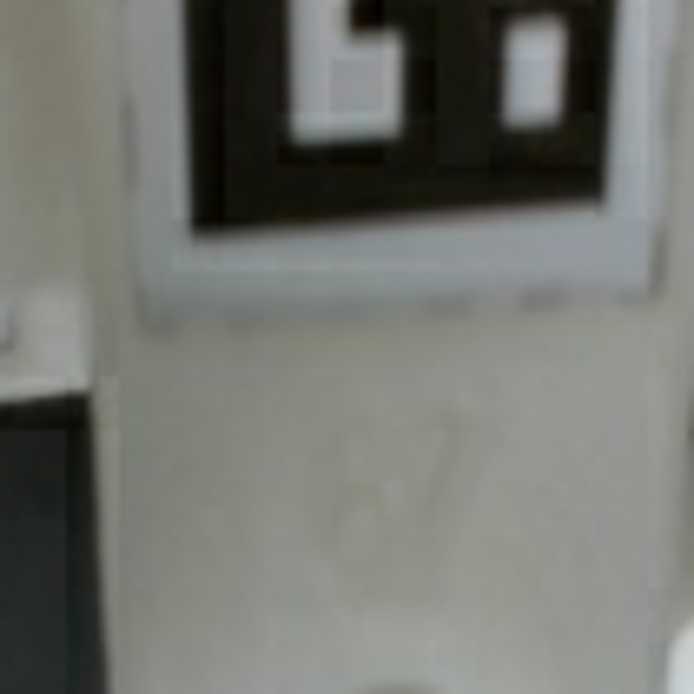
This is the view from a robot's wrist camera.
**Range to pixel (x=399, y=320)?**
approx. 5.2 cm

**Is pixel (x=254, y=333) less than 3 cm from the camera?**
nope

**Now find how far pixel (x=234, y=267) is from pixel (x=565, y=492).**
approx. 1.8 cm

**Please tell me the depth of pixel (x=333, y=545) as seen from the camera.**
approx. 5.4 cm

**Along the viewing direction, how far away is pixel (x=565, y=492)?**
approx. 5.5 cm

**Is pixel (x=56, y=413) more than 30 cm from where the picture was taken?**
nope

